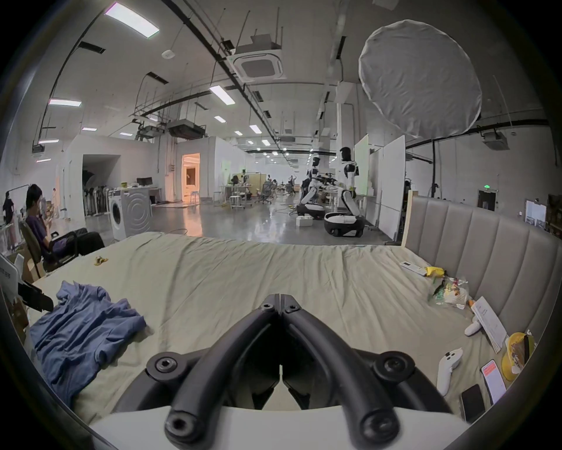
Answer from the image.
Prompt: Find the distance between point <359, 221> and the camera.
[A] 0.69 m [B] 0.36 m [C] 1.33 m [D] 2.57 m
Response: D

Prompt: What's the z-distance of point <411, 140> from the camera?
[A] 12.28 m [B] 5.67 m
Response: B

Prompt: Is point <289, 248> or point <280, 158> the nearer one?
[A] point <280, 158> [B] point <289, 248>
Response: B

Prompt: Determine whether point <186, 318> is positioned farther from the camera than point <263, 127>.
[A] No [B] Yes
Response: A

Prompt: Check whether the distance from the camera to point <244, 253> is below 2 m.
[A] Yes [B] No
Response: A

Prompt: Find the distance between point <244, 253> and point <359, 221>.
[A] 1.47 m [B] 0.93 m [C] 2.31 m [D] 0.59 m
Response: C

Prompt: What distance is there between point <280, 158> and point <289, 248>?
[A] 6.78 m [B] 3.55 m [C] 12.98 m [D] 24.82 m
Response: A

